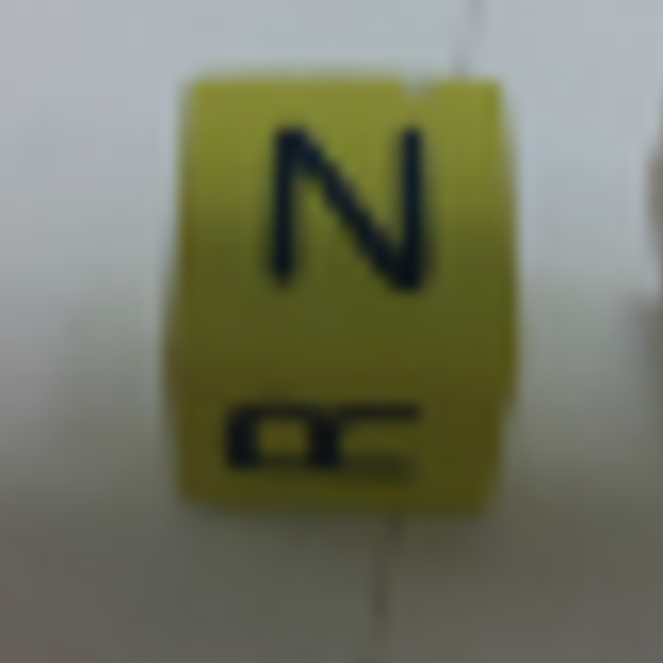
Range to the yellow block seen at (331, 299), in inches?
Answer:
roughly 6.3 inches
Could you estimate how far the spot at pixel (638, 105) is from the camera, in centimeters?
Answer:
roughly 22.1 centimeters
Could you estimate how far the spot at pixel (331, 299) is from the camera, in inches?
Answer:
roughly 6.3 inches
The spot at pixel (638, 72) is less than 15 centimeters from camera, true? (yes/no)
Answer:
no
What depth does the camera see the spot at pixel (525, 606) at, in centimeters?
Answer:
roughly 18.5 centimeters
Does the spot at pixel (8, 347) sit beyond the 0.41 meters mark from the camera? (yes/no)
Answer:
no
